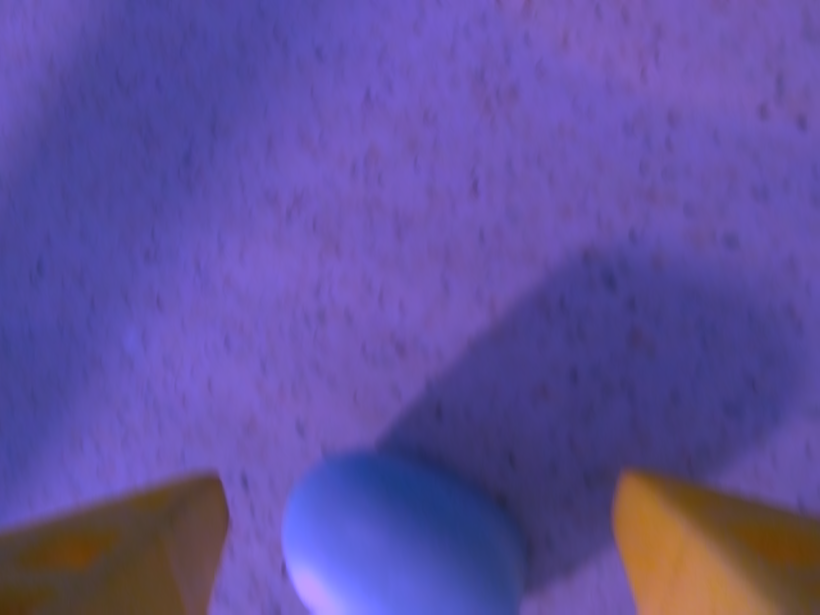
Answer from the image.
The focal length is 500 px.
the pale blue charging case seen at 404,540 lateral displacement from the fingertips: 3 mm to the left.
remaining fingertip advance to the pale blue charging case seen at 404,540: 9 mm.
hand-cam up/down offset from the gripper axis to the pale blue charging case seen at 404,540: 22 mm down.
